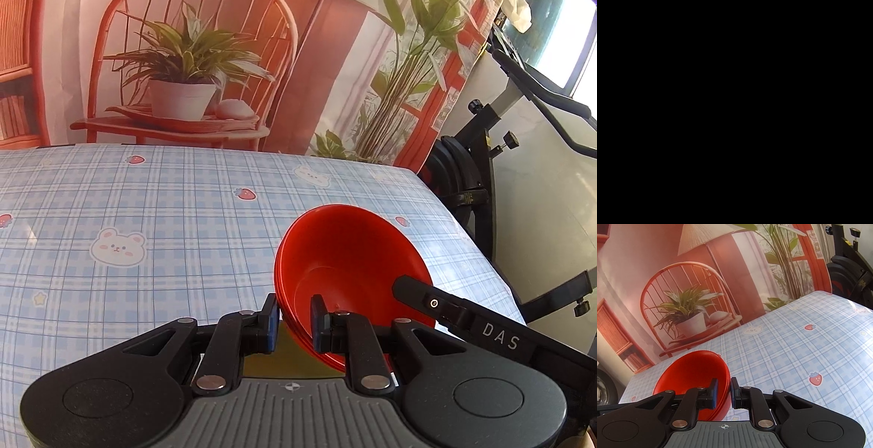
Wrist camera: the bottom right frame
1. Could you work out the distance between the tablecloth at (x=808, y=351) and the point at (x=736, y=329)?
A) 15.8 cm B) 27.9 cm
B) 27.9 cm
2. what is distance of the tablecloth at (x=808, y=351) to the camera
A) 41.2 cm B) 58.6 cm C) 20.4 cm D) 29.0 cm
D) 29.0 cm
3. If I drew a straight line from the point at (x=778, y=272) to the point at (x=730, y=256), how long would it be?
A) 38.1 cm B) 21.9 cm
B) 21.9 cm
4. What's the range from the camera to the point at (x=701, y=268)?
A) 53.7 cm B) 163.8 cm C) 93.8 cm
A) 53.7 cm
